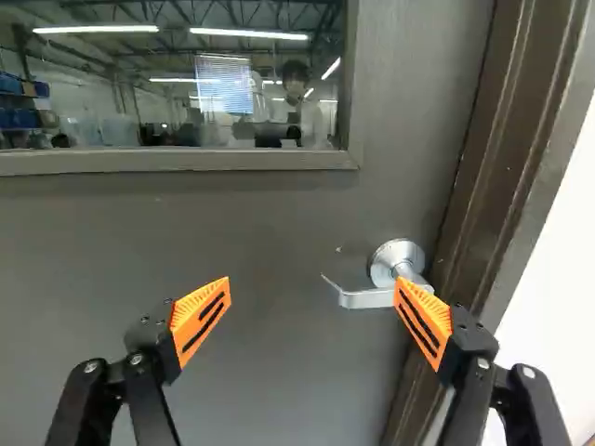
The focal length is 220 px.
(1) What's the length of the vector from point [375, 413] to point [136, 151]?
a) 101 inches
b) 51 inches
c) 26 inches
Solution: c)
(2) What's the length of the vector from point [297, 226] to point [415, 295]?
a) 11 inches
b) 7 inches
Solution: b)
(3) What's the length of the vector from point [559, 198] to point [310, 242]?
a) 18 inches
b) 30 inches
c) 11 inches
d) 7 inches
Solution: c)
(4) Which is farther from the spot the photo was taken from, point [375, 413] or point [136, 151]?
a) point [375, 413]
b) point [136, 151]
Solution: a)
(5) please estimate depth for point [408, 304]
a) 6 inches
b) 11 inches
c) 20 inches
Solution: a)
